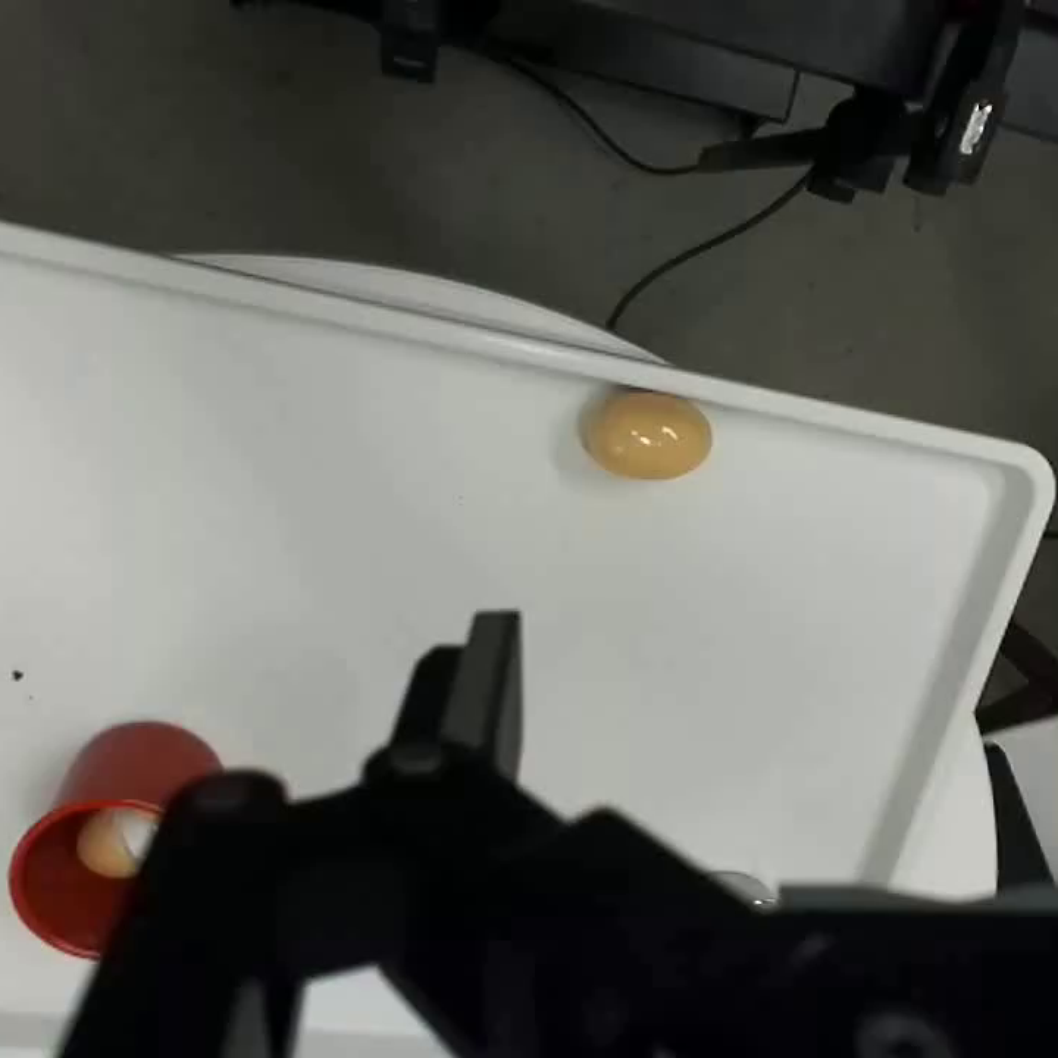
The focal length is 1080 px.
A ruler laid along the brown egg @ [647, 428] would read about 7 centimetres.
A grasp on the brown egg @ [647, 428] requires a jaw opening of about 4 centimetres.
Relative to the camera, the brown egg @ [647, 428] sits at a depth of 54 centimetres.
